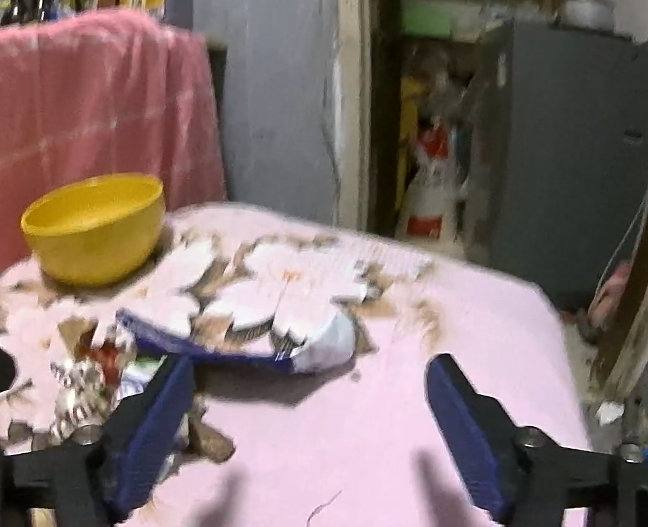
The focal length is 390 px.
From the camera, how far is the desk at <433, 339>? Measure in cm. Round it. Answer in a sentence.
Along the camera's viewing axis, the desk at <433, 339> is 21 cm out.
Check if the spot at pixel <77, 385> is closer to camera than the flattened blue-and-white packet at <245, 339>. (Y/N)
Y.
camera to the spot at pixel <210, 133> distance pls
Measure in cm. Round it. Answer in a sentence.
Looking through the camera, the spot at pixel <210, 133> is about 59 cm away.
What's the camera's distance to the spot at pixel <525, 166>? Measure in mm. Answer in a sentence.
Measured from the camera, the spot at pixel <525, 166> is 898 mm away.
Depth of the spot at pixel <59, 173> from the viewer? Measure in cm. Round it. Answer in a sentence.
The spot at pixel <59, 173> is at a depth of 34 cm.
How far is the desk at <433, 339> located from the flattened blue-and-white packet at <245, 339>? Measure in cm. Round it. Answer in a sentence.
The flattened blue-and-white packet at <245, 339> lies at a distance from the desk at <433, 339> of about 11 cm.
